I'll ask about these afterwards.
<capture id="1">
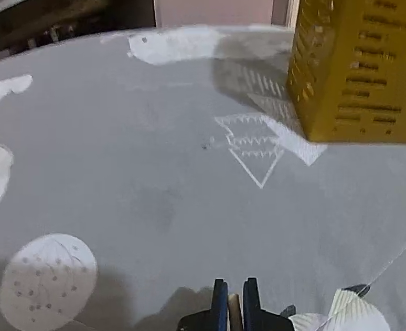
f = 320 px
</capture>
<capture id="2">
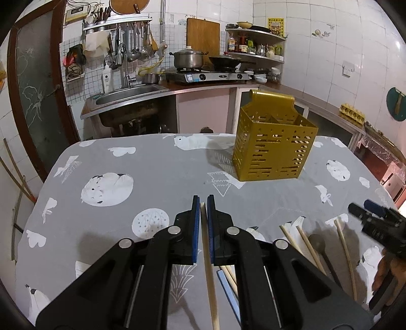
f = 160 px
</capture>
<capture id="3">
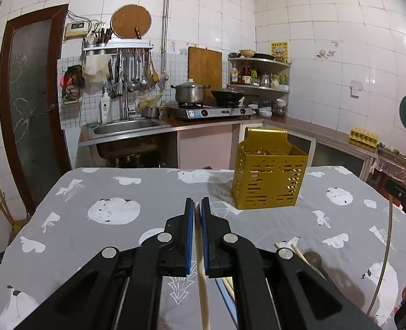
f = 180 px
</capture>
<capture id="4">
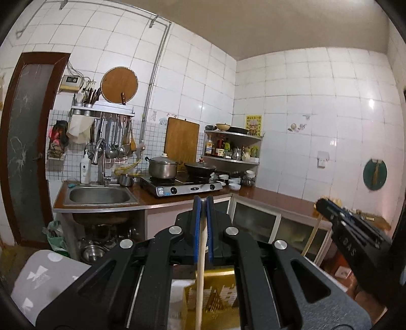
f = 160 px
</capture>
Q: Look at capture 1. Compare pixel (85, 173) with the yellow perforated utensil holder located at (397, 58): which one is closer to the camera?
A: the yellow perforated utensil holder located at (397, 58)
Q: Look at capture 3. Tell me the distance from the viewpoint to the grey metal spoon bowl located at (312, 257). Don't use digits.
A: two hundred forty-one millimetres
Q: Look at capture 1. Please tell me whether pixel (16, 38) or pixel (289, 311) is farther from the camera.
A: pixel (16, 38)
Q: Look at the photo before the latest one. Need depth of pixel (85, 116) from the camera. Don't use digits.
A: one thousand one hundred ninety-seven millimetres
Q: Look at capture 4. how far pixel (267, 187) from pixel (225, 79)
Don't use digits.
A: one thousand six hundred sixty-six millimetres
